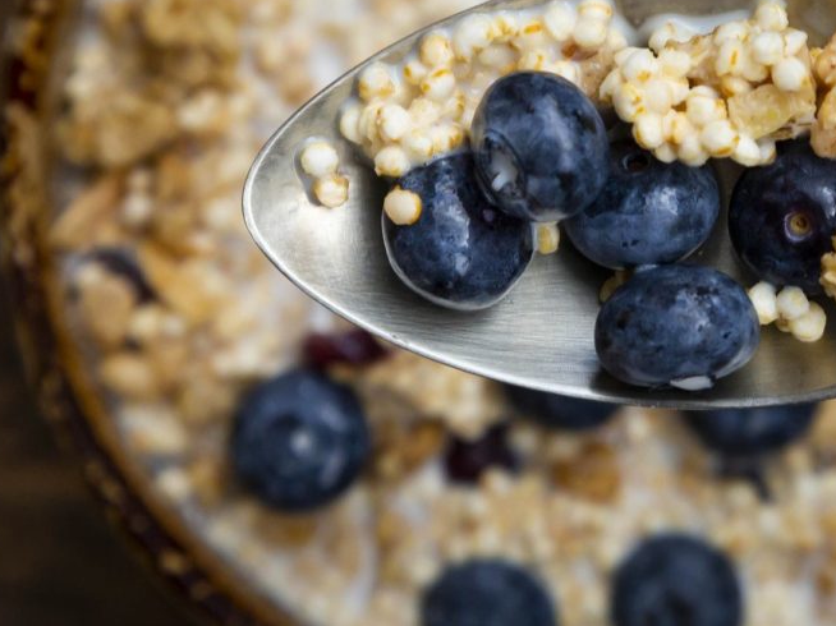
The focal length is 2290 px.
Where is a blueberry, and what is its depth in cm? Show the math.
Position in the image: (676, 327)
Opposite edges: (596, 336), (757, 320)
Size in pixels = sqrt((757 - 596)^2 + (336 - 320)^2) = 162 px
True size ≈ 1.5 cm
Distance = focal length * true size / size in pixels = 2290 * 1.5 / 162 = 21.2 cm
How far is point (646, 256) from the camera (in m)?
0.216
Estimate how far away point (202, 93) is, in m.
0.277
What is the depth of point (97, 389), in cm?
28.1
